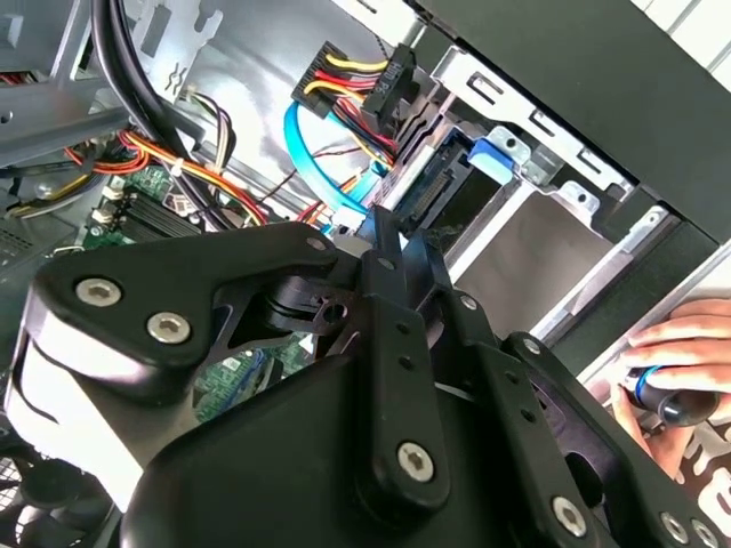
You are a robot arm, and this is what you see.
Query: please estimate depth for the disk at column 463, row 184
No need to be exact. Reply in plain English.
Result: The camera is 18 centimetres from the disk at column 463, row 184.
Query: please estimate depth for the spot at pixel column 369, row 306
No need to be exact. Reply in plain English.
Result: The camera is 10 centimetres from the spot at pixel column 369, row 306.
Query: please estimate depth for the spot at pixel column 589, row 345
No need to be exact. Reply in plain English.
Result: The camera is 18 centimetres from the spot at pixel column 589, row 345.
